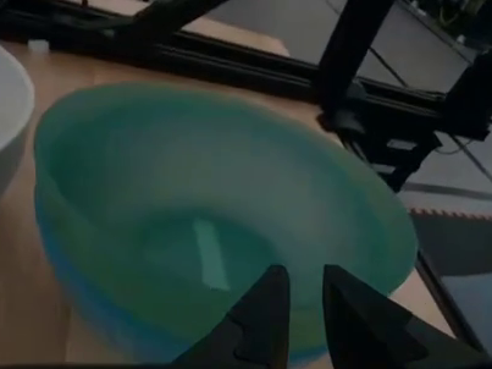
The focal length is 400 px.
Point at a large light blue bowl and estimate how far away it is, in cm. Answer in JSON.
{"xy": [99, 295], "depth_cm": 13.3}
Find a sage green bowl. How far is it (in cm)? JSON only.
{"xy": [209, 199], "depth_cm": 25.1}
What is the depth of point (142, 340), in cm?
13.8
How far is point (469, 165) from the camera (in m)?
2.408
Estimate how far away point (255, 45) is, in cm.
54.6
